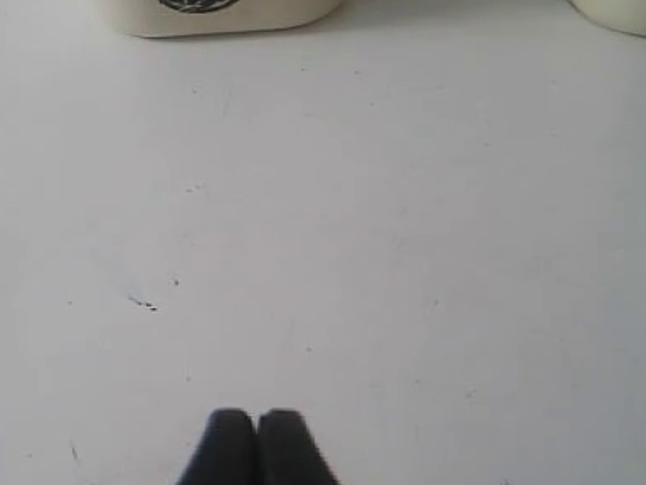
1. Relative to the camera, is pixel (508, 233) nearer than pixel (285, 391)?
No
2. Relative to the camera, is pixel (142, 7) nearer than pixel (614, 482)?
No
3. Relative to the camera, is pixel (532, 371) nearer than pixel (290, 164)?
Yes
4. Depth to pixel (414, 305), please. [centimeters] Roughly is fine.
32 centimeters
5. How far apart are pixel (285, 391) and pixel (290, 164) in real space, point to point, in centimeters? Roughly is fine.
13 centimeters
